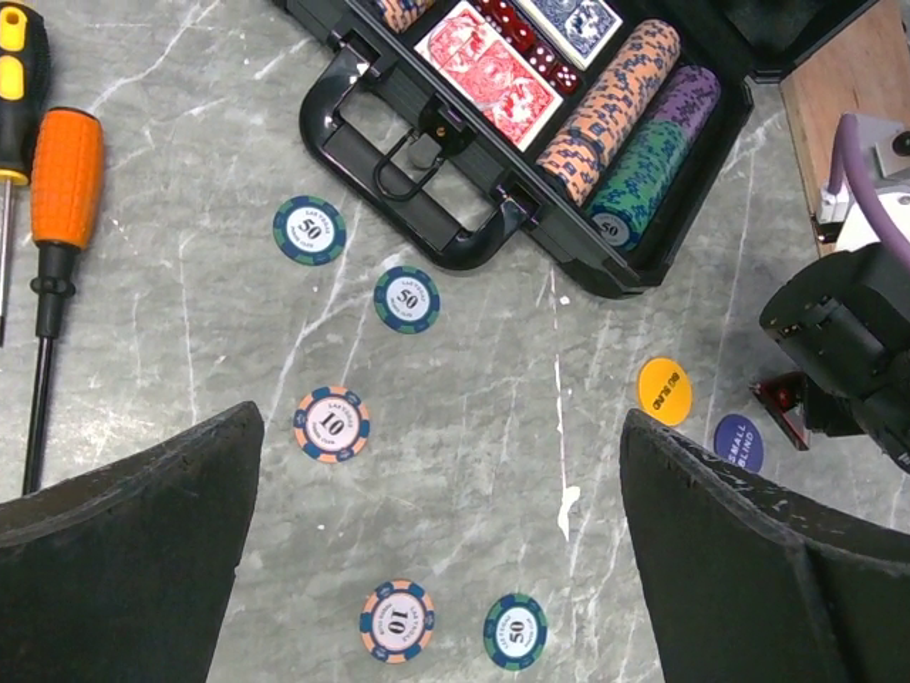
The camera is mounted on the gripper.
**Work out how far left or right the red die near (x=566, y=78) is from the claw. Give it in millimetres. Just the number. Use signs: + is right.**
71

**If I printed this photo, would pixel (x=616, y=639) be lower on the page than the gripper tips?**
yes

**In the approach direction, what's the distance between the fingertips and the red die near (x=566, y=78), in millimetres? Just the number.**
323

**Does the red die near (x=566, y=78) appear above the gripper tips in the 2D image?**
yes

